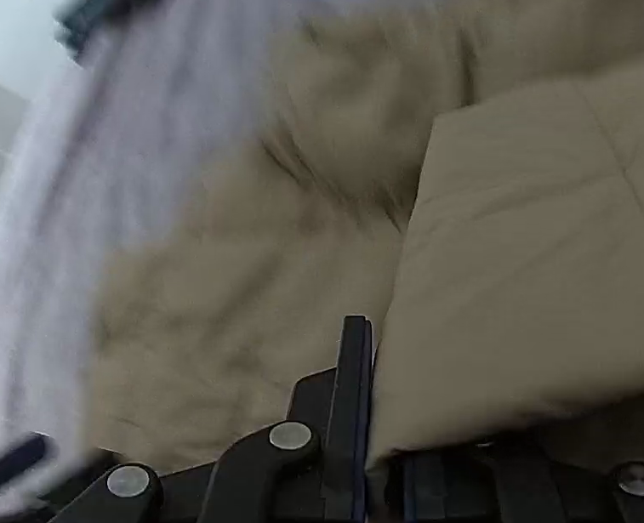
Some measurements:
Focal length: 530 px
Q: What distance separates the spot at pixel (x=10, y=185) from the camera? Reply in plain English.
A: It's about 75.1 cm away.
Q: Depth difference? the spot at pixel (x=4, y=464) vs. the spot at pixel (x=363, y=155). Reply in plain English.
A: Approximately 3.5 cm.
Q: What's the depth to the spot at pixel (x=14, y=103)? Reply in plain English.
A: I'd say 146.5 cm.
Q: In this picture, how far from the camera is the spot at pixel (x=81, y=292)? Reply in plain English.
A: Its depth is about 46.0 cm.
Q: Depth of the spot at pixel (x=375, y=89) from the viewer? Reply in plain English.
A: I'd say 23.3 cm.
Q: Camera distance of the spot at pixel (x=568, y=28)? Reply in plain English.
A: Roughly 17.3 cm from the viewpoint.
